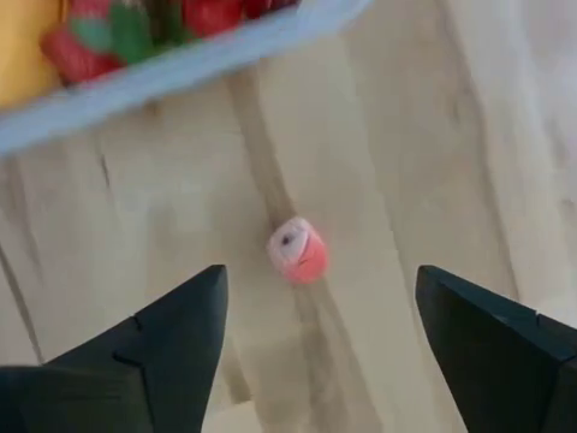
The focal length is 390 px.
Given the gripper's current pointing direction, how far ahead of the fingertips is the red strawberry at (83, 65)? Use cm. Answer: It's 5.1 centimeters.
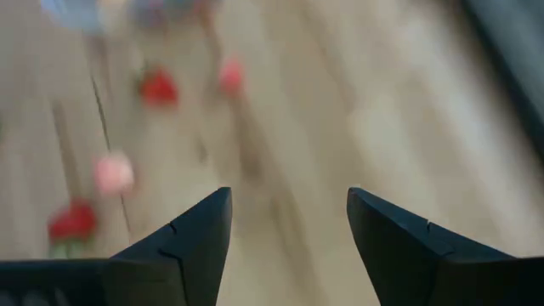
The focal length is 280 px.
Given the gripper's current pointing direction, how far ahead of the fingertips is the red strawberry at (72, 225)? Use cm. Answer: It's 11.3 centimeters.
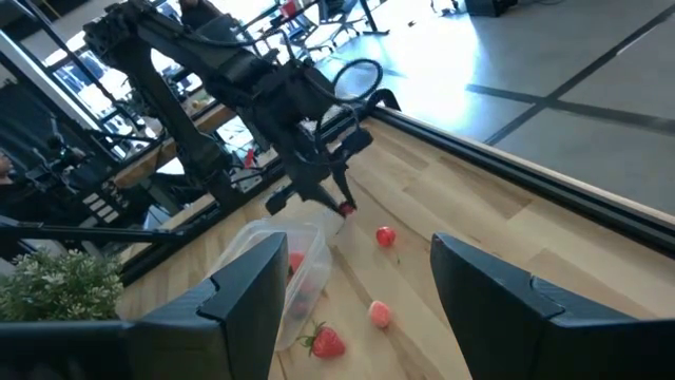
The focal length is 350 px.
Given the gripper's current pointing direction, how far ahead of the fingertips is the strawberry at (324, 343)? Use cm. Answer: It's 19.1 centimeters.
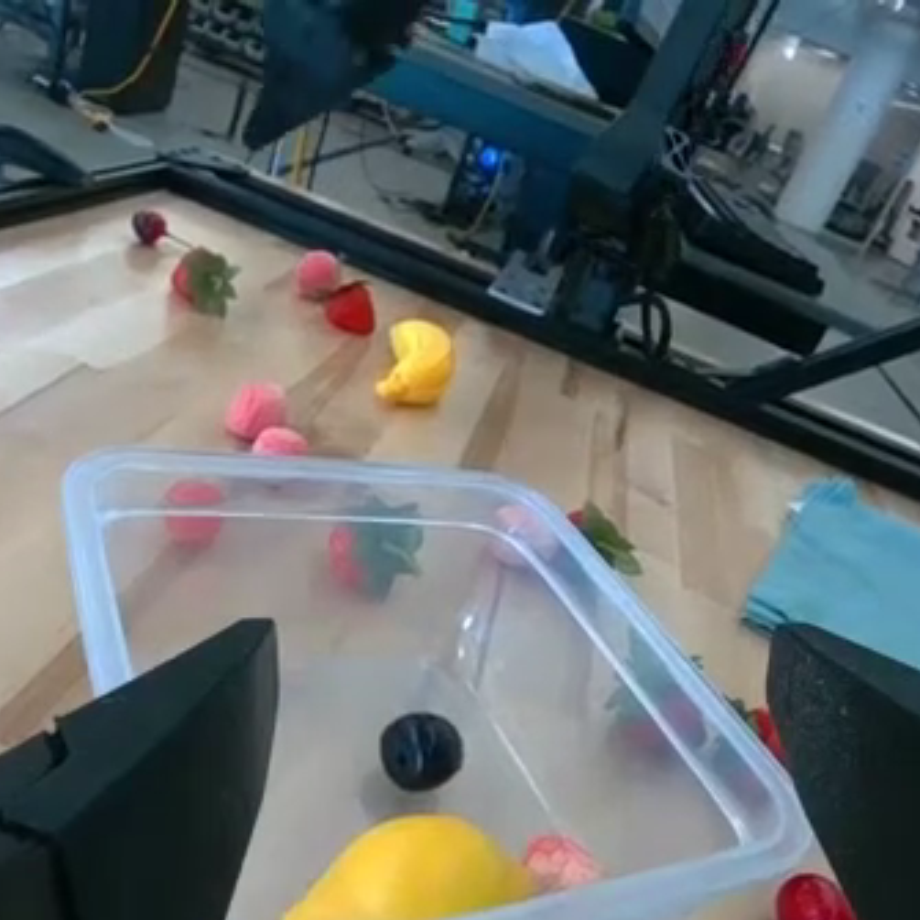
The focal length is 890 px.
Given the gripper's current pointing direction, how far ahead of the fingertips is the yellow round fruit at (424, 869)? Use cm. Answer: It's 6.9 centimeters.
